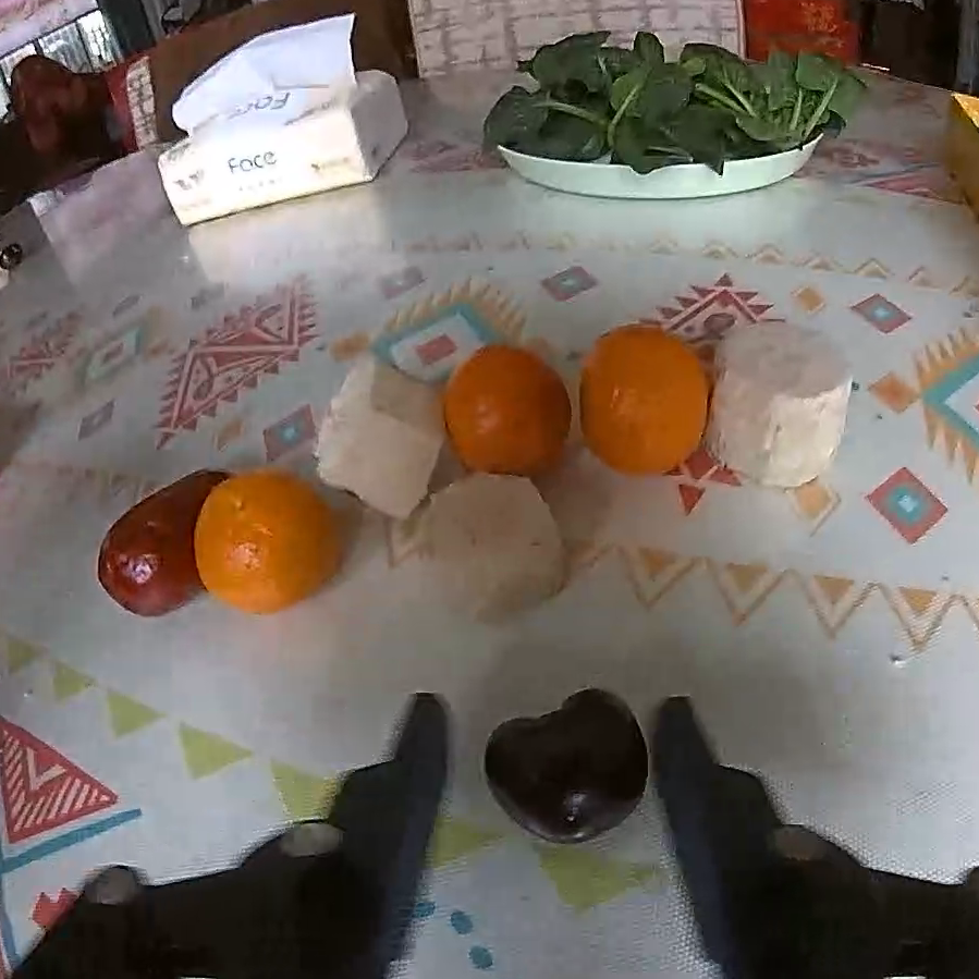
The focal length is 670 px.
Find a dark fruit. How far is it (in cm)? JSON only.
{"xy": [567, 776], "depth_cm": 10.5}
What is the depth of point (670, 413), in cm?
14.7
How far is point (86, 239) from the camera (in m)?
0.420
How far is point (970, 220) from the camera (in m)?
0.242
